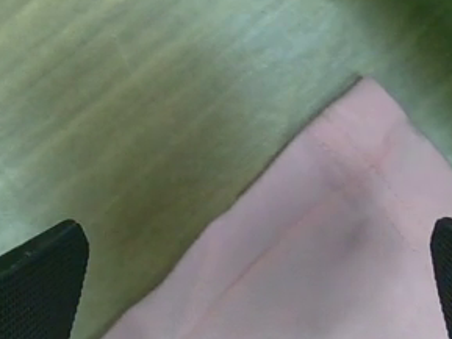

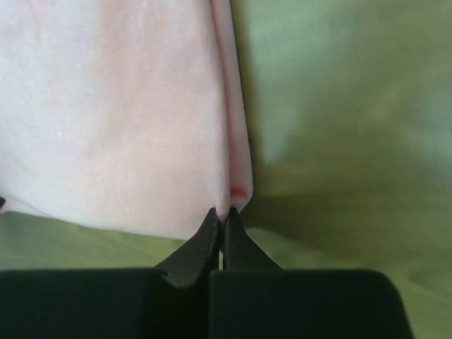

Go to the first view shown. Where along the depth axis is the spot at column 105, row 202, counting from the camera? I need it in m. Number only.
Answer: 0.169
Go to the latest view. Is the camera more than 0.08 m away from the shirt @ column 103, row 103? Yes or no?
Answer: yes
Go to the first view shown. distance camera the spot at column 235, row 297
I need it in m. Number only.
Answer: 0.174
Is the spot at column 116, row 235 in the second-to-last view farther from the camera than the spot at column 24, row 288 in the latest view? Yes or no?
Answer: yes
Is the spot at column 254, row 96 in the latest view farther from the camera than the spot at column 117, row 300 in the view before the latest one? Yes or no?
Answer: no
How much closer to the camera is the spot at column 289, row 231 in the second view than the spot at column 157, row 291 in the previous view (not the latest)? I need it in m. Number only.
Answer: 0.031
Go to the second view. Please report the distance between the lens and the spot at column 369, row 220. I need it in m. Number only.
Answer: 0.121
